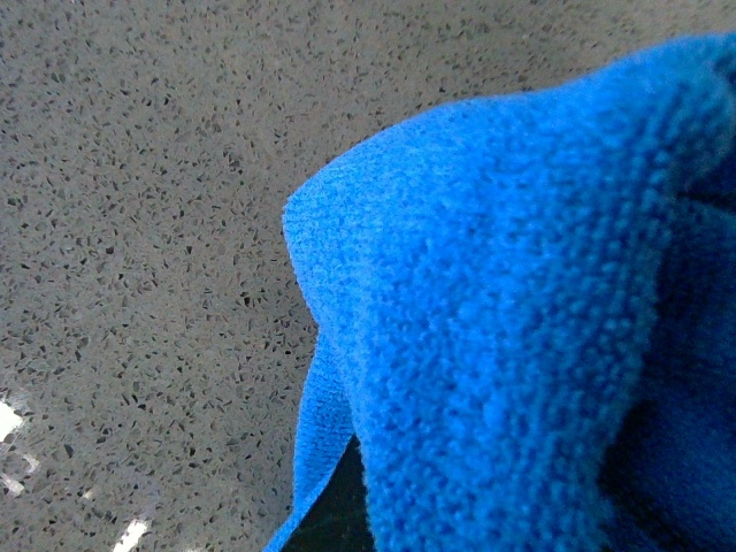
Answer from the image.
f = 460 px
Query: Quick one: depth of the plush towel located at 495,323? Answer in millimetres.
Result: 52 millimetres from the camera.
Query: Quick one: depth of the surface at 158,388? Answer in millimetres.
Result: 147 millimetres from the camera.
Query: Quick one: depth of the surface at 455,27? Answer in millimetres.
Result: 179 millimetres from the camera.
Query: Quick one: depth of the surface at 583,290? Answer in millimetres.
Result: 50 millimetres from the camera.
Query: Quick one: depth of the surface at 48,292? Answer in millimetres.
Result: 147 millimetres from the camera.
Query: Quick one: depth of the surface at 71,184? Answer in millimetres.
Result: 153 millimetres from the camera.
